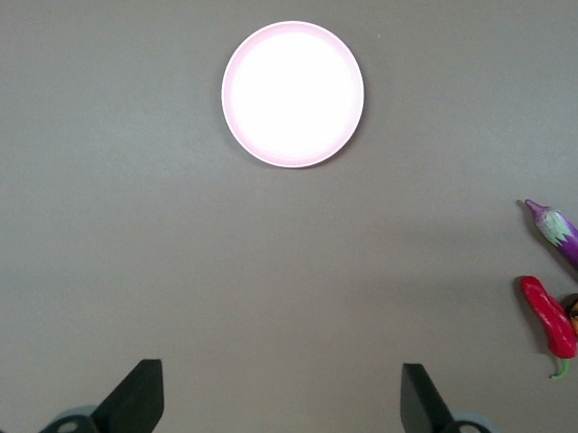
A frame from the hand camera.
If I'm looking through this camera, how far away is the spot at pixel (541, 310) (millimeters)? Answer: 567 mm or so.
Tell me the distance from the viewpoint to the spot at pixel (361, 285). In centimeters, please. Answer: It's 61.2 cm away.
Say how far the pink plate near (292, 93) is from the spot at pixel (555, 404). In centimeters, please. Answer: Close to 63.2 cm.
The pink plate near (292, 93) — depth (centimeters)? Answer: Close to 58.7 cm.
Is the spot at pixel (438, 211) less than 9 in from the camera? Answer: No
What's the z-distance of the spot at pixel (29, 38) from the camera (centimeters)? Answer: Close to 61.4 cm.
